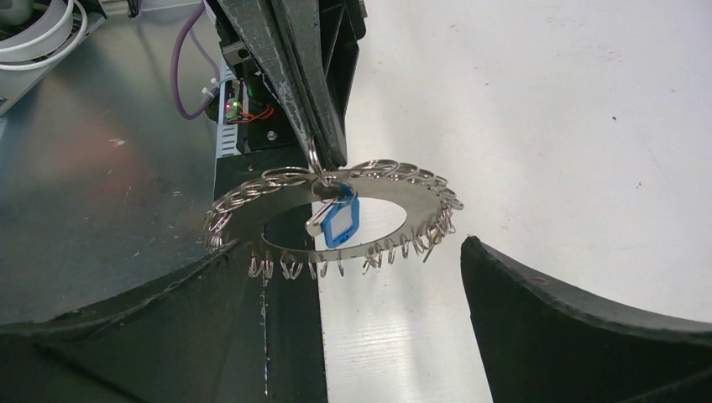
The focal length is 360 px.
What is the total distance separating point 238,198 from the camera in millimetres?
166

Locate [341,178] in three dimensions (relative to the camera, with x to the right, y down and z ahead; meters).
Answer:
(-0.007, -0.012, 0.162)

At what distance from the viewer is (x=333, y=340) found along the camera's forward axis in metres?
0.385

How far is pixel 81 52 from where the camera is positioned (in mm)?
609

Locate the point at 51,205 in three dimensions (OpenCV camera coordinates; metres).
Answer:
(-0.409, 0.001, 0.481)

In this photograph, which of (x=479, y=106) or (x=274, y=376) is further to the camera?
(x=479, y=106)

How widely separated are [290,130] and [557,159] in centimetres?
35.7

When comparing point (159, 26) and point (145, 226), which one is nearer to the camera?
point (145, 226)

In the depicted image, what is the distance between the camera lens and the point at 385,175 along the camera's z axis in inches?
6.52

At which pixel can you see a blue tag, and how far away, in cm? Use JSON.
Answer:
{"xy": [340, 223], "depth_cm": 17.5}

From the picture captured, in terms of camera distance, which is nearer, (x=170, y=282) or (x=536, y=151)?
(x=170, y=282)

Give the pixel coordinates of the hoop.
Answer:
(420,214)

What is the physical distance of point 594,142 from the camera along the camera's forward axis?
0.478 m

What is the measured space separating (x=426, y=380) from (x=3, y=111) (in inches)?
27.53

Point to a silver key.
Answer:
[317, 220]

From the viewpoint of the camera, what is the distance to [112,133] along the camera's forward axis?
0.530 meters

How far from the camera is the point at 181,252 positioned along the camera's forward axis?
0.441 metres

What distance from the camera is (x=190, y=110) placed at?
1.772ft

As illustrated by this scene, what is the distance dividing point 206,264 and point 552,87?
0.560m

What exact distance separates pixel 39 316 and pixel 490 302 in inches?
20.37
